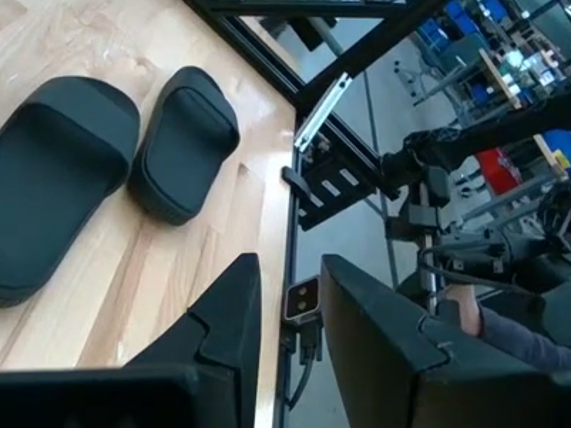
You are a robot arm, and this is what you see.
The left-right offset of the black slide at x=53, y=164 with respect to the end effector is 6 inches to the left.
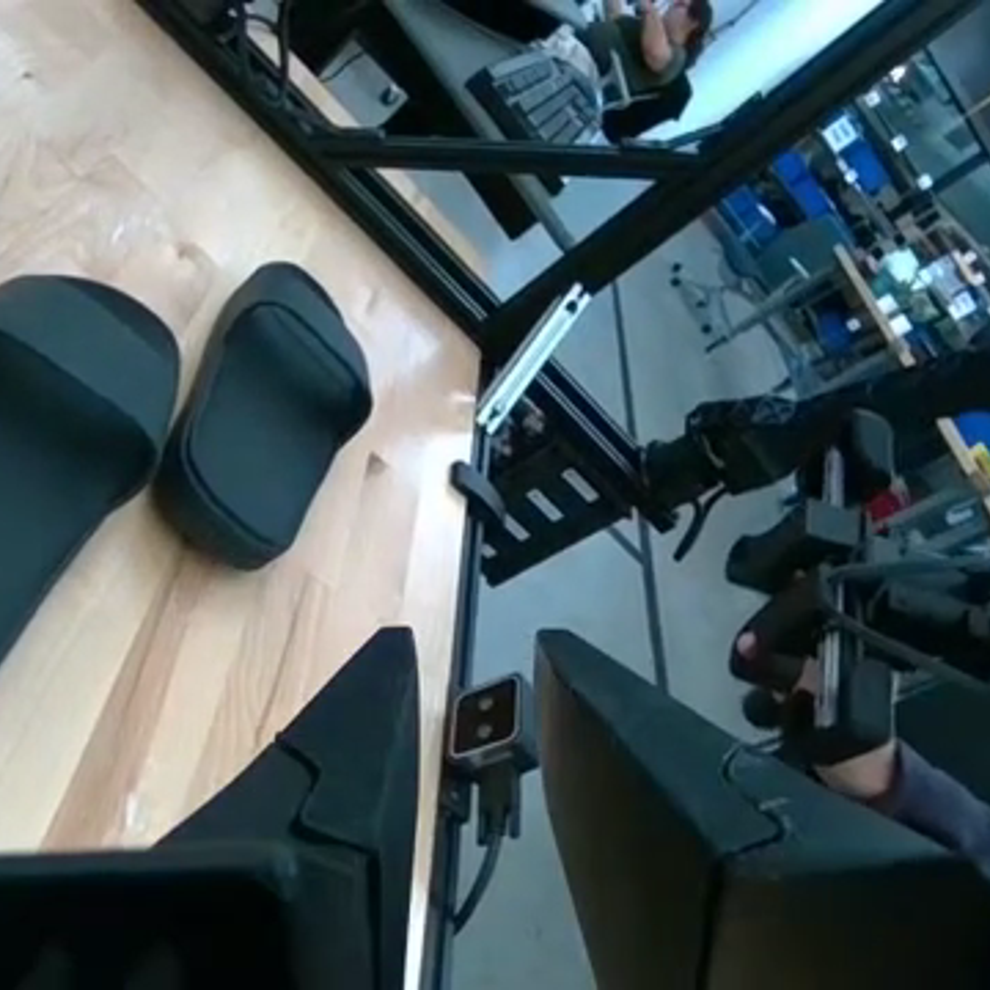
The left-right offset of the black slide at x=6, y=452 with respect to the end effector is 6 inches to the left.
